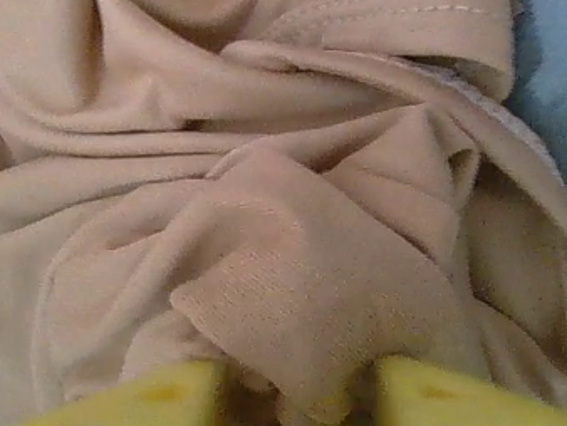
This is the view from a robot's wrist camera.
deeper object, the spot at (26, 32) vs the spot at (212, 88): the spot at (26, 32)
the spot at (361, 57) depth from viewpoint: 5 in
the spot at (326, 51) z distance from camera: 5 in
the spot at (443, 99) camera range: 4 in
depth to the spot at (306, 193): 4 in
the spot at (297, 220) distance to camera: 4 in
